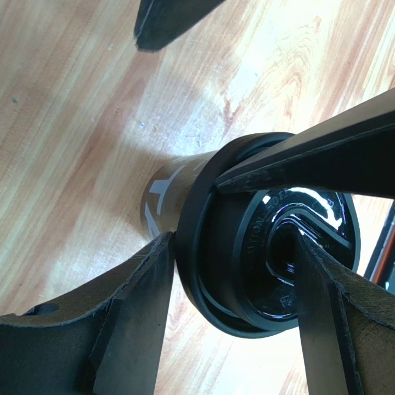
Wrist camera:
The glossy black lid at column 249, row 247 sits 25 mm from the gripper's fingertips.
